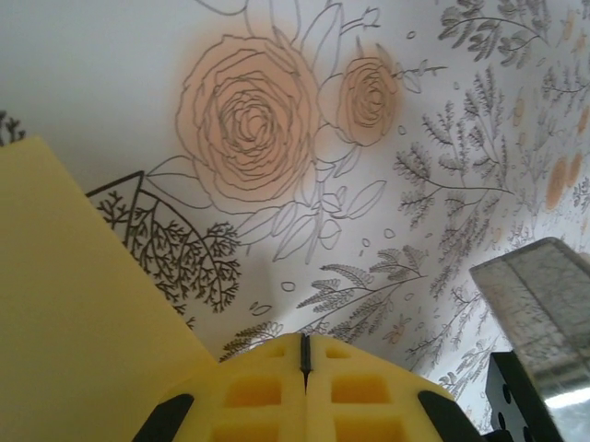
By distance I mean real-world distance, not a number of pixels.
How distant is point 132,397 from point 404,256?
10.5 centimetres

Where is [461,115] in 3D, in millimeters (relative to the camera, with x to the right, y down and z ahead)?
(67, -44, 147)

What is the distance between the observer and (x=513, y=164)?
7.73 inches

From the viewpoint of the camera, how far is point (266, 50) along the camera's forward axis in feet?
0.27

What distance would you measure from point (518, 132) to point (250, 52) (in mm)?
169

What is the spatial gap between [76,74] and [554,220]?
32.1 centimetres

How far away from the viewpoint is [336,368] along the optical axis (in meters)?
0.07

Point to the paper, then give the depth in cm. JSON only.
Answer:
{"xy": [75, 305], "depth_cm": 6.6}

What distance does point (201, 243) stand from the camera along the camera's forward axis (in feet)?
0.27

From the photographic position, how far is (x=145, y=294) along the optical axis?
0.248ft

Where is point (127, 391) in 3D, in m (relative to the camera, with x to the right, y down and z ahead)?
(-0.036, 0.036, 0.076)

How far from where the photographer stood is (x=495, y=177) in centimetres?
18.4

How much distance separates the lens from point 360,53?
10.3 cm

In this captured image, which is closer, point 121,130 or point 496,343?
point 121,130

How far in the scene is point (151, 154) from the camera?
72 millimetres

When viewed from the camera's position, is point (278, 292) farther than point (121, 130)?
Yes

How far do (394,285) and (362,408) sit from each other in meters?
0.09
